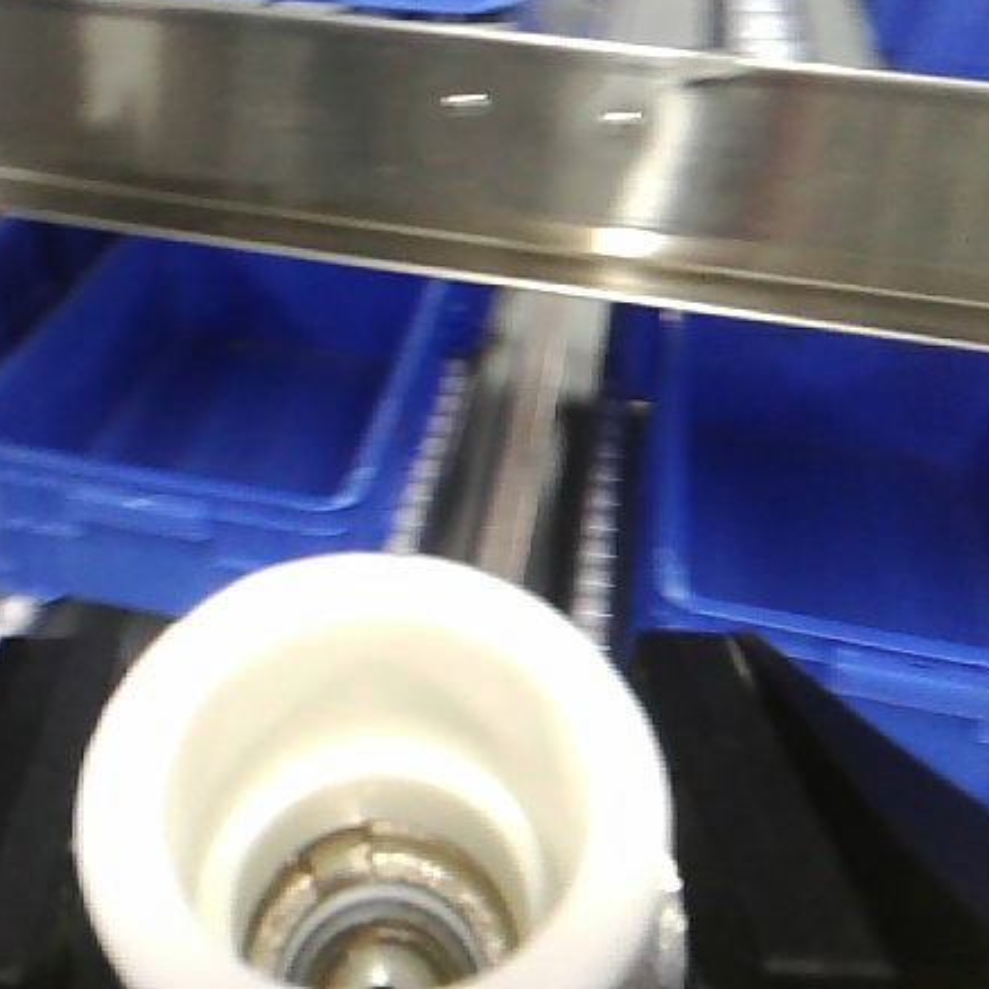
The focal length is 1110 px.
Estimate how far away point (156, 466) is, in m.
1.086
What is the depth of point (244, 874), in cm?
10.6
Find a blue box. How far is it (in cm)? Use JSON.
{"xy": [240, 425], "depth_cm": 110.7}
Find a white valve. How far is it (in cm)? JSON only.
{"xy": [375, 773], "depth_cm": 11.4}
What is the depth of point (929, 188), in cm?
40.8
